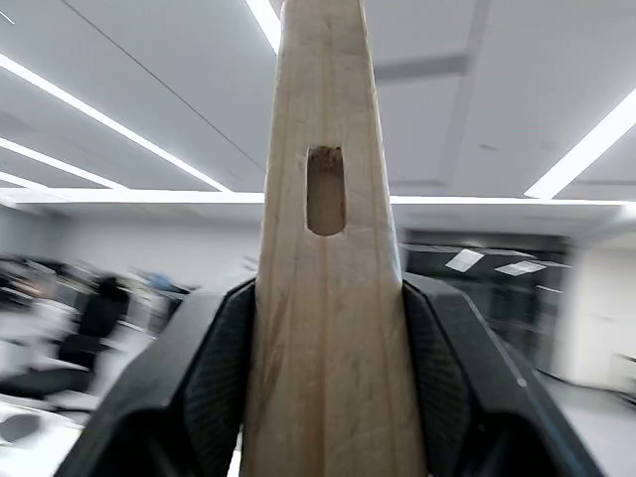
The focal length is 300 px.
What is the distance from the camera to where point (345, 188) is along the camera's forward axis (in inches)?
3.64

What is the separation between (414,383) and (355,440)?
1.9 centimetres

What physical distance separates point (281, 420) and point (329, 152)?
0.079 metres

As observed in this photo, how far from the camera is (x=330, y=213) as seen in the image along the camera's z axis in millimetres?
93

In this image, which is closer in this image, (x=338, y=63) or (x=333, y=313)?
(x=333, y=313)

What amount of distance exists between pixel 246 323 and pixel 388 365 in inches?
1.41

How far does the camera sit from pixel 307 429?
0.067m

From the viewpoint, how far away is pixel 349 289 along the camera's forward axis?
0.079 m

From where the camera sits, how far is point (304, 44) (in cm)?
12.1

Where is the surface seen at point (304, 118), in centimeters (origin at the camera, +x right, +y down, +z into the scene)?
(-0.7, -4.9, 10.4)

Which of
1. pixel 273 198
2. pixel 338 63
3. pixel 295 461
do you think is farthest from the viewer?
pixel 338 63

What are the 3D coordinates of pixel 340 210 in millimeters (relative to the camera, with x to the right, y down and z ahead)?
(5, -15, 93)

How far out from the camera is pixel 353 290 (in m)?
0.079

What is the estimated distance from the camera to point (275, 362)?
72mm

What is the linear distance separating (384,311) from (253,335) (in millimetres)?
34

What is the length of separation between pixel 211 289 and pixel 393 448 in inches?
2.16

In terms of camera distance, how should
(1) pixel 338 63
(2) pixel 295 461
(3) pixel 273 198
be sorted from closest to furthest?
(2) pixel 295 461 < (3) pixel 273 198 < (1) pixel 338 63

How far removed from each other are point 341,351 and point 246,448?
0.030m

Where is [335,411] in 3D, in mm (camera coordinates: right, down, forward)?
(3, 35, 69)

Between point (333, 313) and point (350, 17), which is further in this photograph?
point (350, 17)

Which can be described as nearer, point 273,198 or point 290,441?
point 290,441

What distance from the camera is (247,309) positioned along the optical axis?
0.250ft

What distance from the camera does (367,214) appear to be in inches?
3.47
